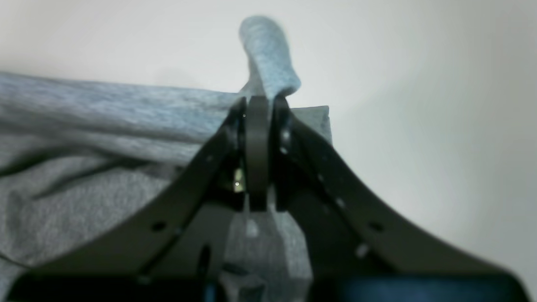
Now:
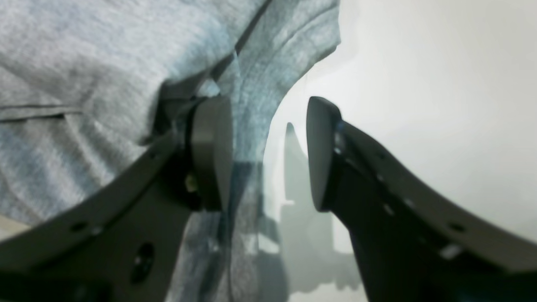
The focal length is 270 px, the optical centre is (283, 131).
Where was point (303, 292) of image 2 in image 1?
out of view
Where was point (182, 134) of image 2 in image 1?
on the gripper
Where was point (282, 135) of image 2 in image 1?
out of view
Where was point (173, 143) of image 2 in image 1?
on the gripper
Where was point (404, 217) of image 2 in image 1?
on the gripper
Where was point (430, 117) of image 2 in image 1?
out of view
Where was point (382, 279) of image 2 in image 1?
on the gripper
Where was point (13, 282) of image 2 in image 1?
on the gripper
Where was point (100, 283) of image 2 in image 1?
on the gripper
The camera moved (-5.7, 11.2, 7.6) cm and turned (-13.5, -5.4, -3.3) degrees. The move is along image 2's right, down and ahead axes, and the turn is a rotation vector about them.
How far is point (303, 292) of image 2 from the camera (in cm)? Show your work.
In image 1: out of view, so can't triangulate
Depth ≈ 16.8 cm
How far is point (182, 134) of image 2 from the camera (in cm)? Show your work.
In image 1: it moves with the camera, so can't triangulate
Depth ≈ 8.3 cm
